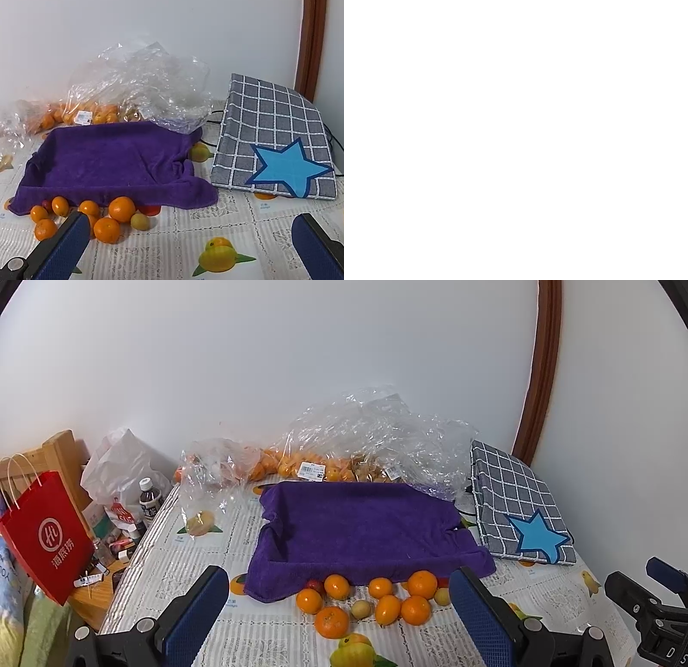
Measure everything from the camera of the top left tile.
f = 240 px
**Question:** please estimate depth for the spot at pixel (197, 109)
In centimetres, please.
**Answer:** 52.3

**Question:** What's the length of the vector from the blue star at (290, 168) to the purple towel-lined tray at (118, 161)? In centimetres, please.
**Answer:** 34.2

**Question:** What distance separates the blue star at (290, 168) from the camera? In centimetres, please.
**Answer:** 39.8

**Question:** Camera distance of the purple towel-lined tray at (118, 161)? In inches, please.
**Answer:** 19.0

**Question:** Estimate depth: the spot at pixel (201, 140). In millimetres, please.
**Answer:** 530

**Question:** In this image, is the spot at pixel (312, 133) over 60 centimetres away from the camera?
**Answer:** no

